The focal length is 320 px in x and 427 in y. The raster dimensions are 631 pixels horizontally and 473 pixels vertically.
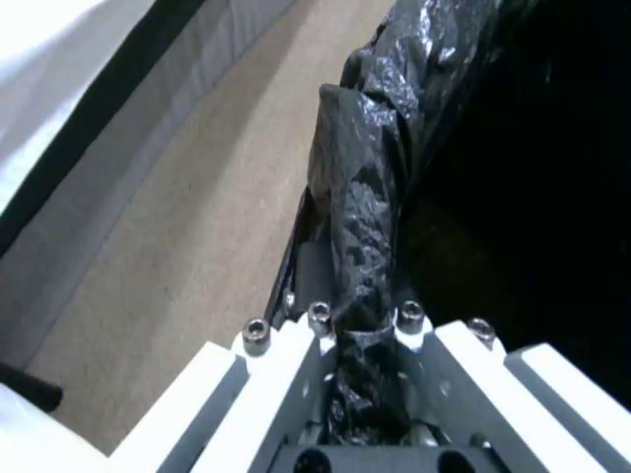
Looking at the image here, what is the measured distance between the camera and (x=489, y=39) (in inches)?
5.55

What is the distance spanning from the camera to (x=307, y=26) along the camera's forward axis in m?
0.822

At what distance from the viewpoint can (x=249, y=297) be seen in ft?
1.661

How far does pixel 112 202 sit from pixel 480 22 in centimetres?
55.5

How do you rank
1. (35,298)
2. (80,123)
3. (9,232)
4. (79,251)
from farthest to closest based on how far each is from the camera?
(79,251), (35,298), (80,123), (9,232)

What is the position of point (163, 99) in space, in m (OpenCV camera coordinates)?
(-0.279, -0.186, 0.580)

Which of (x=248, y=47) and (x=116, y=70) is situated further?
(x=248, y=47)

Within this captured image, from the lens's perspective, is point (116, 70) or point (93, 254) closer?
point (116, 70)

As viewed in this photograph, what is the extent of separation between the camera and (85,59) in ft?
0.979

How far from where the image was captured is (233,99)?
2.297ft

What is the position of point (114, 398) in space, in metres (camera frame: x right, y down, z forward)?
(-0.279, 0.168, 0.436)

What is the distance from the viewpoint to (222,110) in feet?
2.249

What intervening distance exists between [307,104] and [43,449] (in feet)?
1.949

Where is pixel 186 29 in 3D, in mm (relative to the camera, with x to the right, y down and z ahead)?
(-239, -286, 587)

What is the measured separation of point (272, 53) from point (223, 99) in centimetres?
16.1

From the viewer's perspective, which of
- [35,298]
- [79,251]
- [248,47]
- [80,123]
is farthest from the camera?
[248,47]

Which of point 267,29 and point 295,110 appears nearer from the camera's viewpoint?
point 295,110

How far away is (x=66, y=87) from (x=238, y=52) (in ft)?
1.667

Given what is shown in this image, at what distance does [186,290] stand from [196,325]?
0.164ft

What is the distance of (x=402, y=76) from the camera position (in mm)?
121

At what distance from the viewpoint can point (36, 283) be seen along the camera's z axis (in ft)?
1.367

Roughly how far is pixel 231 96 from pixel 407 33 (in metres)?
0.642

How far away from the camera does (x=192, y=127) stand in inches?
26.00
